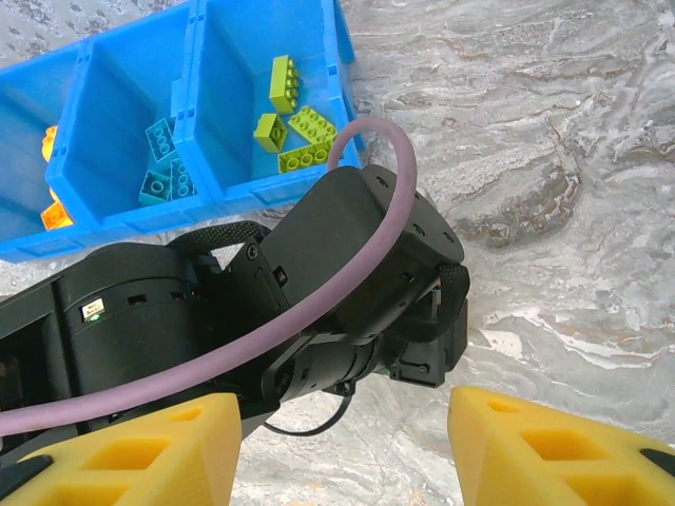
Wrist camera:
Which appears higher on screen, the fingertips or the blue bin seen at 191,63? the blue bin seen at 191,63
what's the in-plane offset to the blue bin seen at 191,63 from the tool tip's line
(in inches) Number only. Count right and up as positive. [-5.9, +2.7]
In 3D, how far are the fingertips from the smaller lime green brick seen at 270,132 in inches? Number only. 16.1
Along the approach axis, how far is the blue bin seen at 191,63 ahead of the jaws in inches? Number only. 15.3
